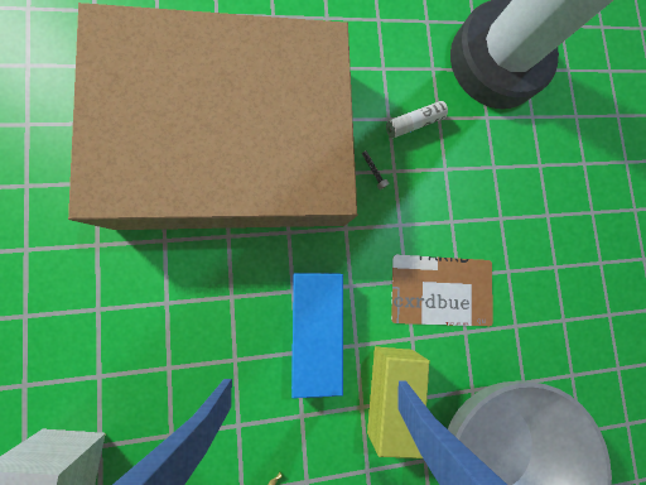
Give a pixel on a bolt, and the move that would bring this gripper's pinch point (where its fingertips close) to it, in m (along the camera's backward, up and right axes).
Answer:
(375,171), offset (-0.086, 0.132, 0.046)

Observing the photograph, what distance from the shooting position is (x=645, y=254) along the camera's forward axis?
0.254 m

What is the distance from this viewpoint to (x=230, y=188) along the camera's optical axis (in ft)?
0.561

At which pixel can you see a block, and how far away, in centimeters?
(317,336), 19.4 centimeters

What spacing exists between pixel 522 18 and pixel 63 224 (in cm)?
35.7

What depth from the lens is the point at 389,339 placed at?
0.218m

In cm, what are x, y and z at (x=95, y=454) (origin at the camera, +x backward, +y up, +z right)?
(-18.0, -13.7, -14.7)

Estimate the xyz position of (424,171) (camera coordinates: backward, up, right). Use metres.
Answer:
(-0.235, 0.060, 0.086)

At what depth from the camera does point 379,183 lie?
221 mm

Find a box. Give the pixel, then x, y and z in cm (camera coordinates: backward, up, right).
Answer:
(210,120), at (-17.4, 7.6, -7.0)

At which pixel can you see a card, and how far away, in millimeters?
(442, 291), 226 millimeters

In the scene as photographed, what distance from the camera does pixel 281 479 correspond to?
7.84 inches

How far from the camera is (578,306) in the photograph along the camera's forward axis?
241mm

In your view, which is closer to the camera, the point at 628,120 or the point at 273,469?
the point at 273,469

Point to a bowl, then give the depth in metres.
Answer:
(533, 436), 0.220 metres

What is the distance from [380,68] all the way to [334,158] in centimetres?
11.9

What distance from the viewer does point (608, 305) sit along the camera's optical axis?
0.244 m

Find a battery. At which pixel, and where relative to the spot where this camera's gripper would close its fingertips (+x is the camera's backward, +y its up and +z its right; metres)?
(416, 119), offset (-0.086, 0.173, 0.079)

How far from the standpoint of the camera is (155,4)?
22.1cm

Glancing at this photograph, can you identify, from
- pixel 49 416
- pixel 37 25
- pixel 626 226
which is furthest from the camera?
pixel 626 226

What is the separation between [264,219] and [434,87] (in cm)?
19.2

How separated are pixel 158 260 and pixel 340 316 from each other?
13.8 centimetres

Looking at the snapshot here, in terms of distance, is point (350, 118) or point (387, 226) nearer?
point (350, 118)
